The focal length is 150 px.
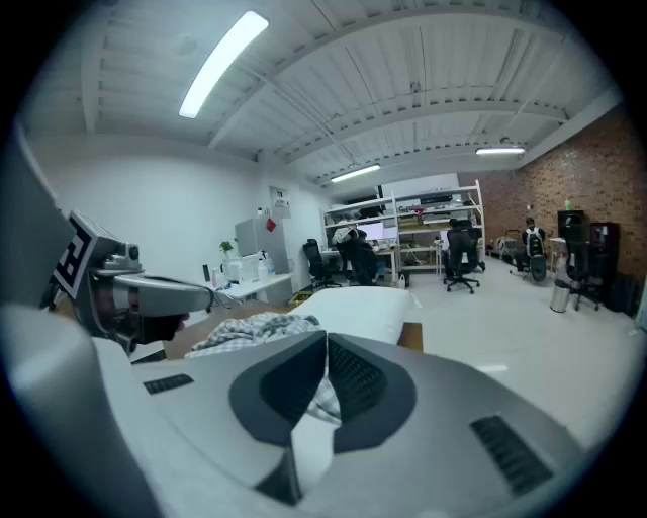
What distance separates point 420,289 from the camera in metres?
2.37

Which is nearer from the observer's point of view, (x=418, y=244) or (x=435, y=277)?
(x=435, y=277)

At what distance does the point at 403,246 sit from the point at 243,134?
3.74 meters

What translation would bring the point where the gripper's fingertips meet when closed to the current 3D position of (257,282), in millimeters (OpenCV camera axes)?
(-621, 164, 1177)

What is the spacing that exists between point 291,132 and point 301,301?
2.65 metres

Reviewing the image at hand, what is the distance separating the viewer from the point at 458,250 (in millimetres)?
1891

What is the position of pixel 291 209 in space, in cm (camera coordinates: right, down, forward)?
(-69.4, -95.5, 284.8)

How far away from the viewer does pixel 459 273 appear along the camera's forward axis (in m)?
1.93

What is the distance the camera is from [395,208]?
3.11m

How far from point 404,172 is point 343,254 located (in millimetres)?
2849

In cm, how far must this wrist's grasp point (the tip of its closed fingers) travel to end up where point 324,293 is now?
55.9

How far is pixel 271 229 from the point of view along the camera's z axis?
1997 mm

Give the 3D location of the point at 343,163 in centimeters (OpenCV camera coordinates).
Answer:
(39.0, -231.0, 331.2)

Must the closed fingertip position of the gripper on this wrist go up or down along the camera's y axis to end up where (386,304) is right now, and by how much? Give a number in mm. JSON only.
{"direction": "down", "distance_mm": 95}

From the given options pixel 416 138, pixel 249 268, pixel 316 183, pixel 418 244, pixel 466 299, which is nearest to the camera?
pixel 249 268

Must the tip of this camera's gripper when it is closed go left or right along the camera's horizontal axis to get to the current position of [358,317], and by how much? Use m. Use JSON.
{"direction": "right", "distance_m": 0.099}

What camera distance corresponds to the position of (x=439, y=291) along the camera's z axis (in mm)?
2118

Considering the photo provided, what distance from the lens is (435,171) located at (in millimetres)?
2952

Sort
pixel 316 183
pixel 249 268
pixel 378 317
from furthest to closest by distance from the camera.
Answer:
pixel 316 183, pixel 249 268, pixel 378 317

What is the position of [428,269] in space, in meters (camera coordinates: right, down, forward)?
(2.476, 0.269, 3.316)

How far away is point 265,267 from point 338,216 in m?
3.51

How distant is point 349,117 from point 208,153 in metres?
2.14

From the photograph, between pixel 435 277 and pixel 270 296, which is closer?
pixel 270 296

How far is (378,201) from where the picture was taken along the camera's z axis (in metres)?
3.38

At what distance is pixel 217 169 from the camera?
5.770ft

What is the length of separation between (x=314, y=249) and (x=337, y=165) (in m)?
2.17

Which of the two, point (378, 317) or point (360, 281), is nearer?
point (378, 317)
